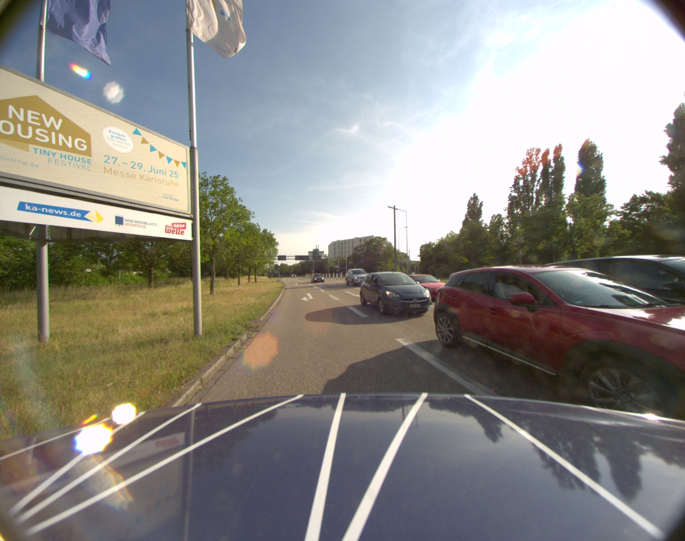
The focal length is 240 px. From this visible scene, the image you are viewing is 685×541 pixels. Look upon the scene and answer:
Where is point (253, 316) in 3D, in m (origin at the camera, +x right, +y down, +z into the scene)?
(-3.26, 1.57, 8.69)

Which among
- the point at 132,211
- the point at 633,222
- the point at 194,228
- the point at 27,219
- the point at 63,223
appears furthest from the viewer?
the point at 633,222

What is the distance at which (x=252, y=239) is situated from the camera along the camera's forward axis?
106 ft

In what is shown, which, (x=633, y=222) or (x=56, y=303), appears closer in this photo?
(x=56, y=303)

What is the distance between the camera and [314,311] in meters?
10.4

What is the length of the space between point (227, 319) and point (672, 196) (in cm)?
5091

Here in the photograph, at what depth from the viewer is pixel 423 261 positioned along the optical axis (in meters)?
72.5

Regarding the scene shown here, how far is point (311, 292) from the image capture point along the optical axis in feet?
64.9

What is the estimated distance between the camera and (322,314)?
9568mm

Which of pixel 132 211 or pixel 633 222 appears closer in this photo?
pixel 132 211

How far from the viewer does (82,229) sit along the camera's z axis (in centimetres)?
388

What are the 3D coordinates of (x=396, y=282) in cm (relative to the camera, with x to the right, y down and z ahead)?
(215, 38, 979)

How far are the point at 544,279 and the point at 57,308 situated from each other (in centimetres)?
1892

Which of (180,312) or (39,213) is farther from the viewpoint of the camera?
(180,312)

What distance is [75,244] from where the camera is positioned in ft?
17.5

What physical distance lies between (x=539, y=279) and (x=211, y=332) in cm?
706

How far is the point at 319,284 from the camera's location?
31744mm

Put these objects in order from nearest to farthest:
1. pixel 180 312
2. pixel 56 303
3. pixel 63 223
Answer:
pixel 63 223 < pixel 180 312 < pixel 56 303

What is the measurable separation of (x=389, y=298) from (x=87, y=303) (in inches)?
696

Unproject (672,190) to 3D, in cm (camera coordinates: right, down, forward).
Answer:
(4106, -1037, 3001)

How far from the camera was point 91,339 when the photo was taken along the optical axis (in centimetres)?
646

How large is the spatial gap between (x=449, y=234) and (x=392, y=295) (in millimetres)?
76511

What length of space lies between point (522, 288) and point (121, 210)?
21.7ft
